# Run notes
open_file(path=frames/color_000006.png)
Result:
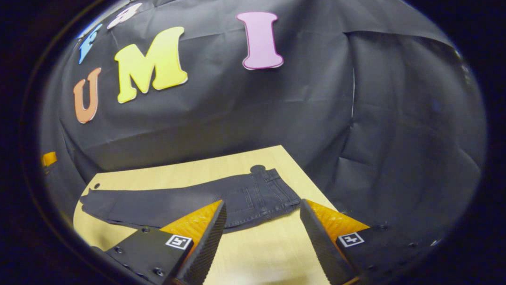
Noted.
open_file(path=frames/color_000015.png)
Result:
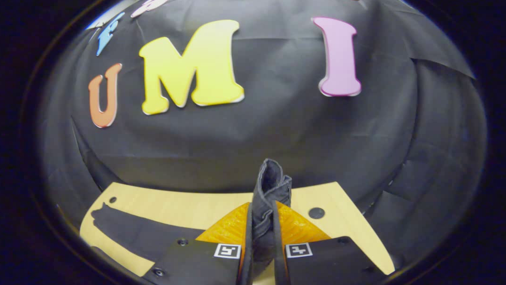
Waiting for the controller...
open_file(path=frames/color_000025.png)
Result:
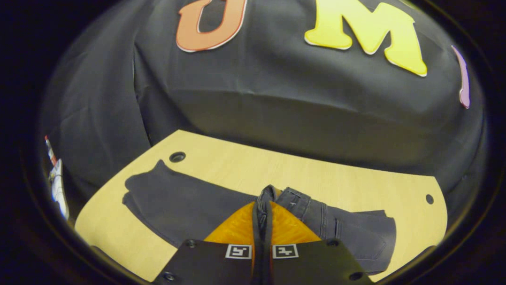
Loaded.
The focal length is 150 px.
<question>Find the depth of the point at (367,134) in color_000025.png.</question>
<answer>approximately 43.9 centimetres</answer>
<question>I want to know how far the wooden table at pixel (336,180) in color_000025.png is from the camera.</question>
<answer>approximately 47.5 centimetres</answer>
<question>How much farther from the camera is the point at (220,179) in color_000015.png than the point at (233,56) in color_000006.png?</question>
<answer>9.9 centimetres</answer>
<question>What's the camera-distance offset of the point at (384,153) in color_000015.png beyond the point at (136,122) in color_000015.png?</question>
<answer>approximately 10.3 centimetres</answer>
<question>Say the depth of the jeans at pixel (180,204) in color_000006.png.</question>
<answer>approximately 36.8 centimetres</answer>
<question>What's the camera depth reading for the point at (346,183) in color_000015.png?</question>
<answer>approximately 60.0 centimetres</answer>
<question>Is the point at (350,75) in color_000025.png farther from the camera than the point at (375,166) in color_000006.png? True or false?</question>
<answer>false</answer>
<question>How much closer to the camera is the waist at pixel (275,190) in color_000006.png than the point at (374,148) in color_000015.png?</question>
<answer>13.6 centimetres</answer>
